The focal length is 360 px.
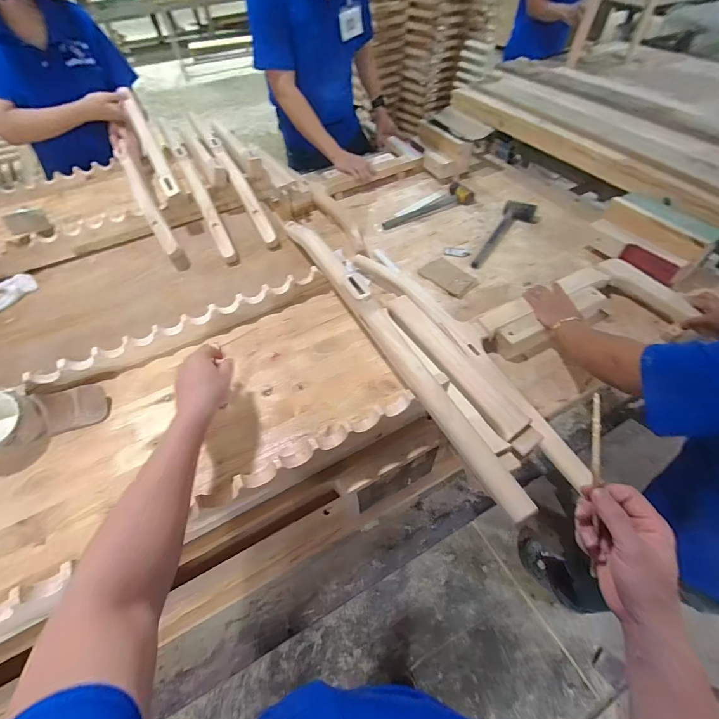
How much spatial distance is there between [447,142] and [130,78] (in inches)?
40.71

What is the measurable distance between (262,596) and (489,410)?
0.464 meters

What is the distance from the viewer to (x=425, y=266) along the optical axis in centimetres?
102.3

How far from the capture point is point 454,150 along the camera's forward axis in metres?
1.231

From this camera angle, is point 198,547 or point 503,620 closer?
point 198,547

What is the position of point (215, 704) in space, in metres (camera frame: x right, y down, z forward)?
(-0.421, 1.007, 1.057)

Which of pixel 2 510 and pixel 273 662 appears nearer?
pixel 2 510

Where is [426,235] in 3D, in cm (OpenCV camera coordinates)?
(20.4, -37.8, 111.4)

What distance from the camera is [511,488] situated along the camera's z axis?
415mm

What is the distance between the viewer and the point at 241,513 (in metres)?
0.502

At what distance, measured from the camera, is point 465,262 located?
3.363 ft

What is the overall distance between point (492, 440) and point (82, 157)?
1278 mm

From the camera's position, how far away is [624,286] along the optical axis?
35.82 inches

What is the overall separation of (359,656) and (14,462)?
1074 mm

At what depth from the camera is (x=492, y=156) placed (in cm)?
138.2

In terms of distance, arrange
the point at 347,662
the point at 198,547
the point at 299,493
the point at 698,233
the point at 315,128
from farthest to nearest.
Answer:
the point at 315,128 → the point at 347,662 → the point at 698,233 → the point at 299,493 → the point at 198,547

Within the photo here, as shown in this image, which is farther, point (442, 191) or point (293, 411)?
point (442, 191)

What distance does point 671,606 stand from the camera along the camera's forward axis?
12.12 inches

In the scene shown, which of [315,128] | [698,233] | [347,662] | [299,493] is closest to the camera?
[299,493]

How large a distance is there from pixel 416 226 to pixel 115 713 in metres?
1.175

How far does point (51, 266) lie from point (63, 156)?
380mm

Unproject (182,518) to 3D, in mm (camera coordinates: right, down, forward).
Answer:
(-179, 161, 367)

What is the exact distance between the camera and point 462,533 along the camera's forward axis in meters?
1.309
